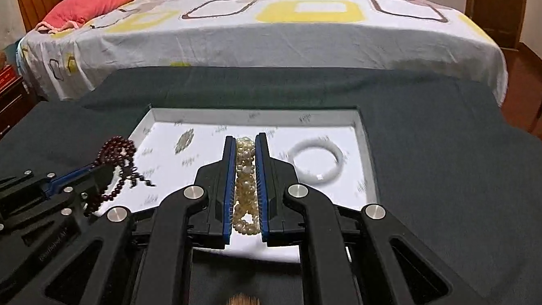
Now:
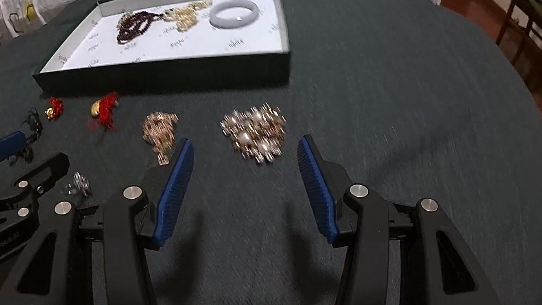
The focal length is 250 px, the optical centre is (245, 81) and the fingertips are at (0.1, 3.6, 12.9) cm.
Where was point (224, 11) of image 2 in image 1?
[303, 154]
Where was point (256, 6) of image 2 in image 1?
[339, 151]
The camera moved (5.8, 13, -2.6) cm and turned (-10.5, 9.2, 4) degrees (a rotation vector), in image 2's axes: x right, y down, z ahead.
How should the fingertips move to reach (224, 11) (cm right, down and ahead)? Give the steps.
In image 1: (303, 154)
Lens distortion: small
With the camera's turn undone = (303, 154) rotated by (10.5, -9.2, -4) degrees = (264, 103)
Shift in y = 103 − 11 = 92 px
Pixels from centre = 103 − 81 = 22 px
Depth = (focal length × move down − pixels from centre × move ahead) / shift = (250 × 13 − 22 × (-2.6)) / 92 = (3250 − (-57.2)) / 92 = 3307.2 / 92 = 35.9 cm
Right of the camera ≈ -3.1 cm
Down from the camera ≈ -10.4 cm
From the fingertips = (right, down, depth) − fingertips = (-3.1, -10.4, 35.9) − (0.1, 3.6, 12.9) = (-3.2, -14.0, 23.0) cm
Between the fingers? no
